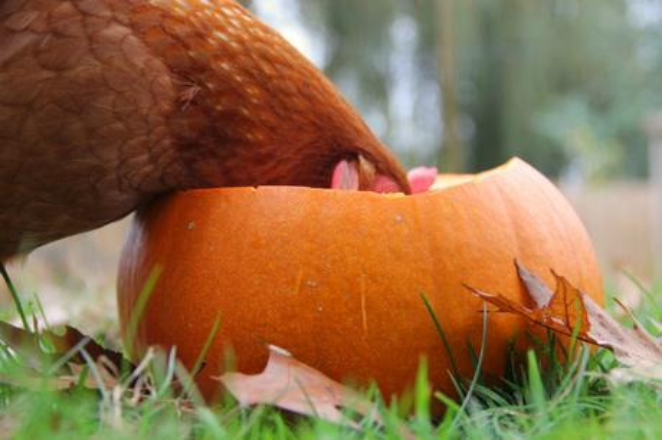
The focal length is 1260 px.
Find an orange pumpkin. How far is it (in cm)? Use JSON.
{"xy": [347, 272], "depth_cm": 64.3}
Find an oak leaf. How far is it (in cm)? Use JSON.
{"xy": [297, 390], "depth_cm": 59.3}
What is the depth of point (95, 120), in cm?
63.6
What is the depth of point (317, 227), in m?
0.649
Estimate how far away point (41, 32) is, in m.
0.624
